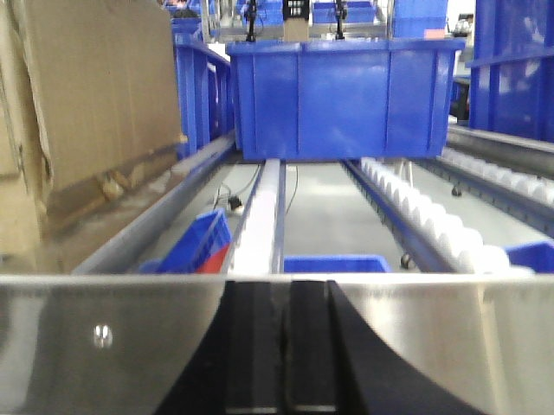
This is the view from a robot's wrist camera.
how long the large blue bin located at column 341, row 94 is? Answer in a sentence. I'd put the large blue bin located at column 341, row 94 at 33.9 centimeters.
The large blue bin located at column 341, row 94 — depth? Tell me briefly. Somewhere near 66.1 centimeters.
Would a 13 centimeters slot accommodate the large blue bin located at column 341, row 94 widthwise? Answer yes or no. No
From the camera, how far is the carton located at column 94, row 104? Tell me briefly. Looks like 31.8 centimeters.
